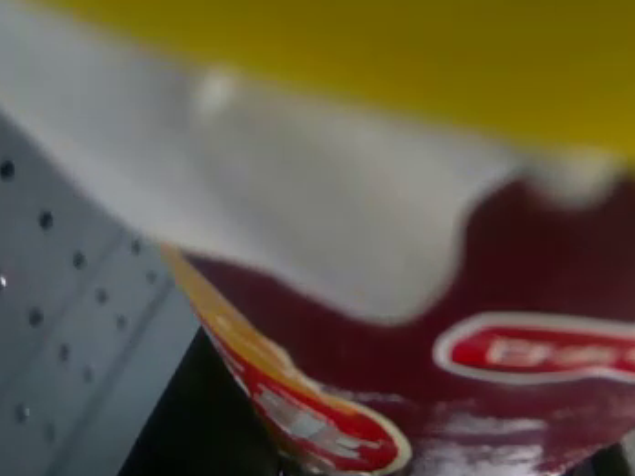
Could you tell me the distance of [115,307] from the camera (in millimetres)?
252

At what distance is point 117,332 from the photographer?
0.257 m

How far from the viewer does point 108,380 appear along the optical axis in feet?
0.850

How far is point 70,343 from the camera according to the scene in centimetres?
23.0

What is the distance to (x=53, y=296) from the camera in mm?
214

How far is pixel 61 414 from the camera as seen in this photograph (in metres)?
0.236

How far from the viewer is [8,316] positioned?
0.196 m

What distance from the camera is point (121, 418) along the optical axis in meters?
0.255
